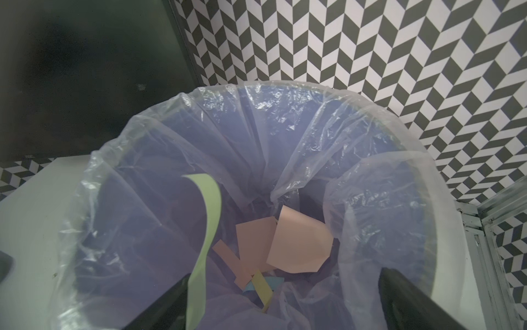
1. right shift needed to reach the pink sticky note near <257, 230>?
No
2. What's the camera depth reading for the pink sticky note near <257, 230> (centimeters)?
29.8 cm
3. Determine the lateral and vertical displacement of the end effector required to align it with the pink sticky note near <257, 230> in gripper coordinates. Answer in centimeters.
Left 3.4 cm, then down 12.5 cm
